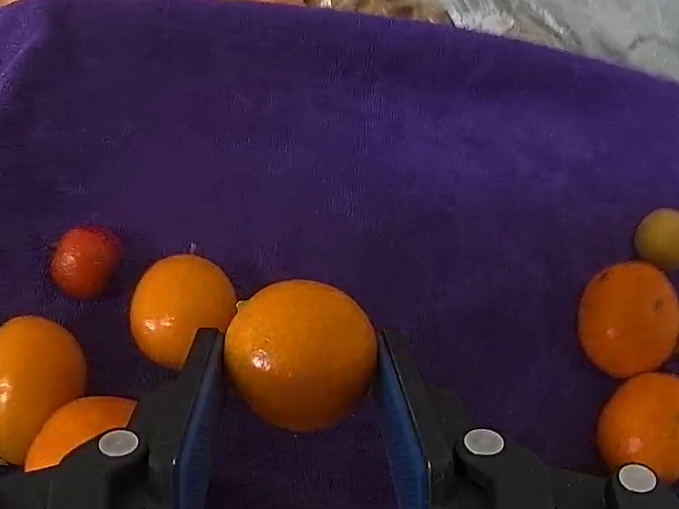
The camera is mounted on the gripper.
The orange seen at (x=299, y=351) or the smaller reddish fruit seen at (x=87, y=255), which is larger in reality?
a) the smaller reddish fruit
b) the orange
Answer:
b)
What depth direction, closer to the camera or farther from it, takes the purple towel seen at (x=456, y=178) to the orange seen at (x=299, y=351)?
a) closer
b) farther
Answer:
a)
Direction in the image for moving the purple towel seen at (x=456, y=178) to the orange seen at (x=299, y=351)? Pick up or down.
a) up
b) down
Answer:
b)
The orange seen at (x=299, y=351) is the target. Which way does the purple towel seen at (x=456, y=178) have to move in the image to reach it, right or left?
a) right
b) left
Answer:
b)
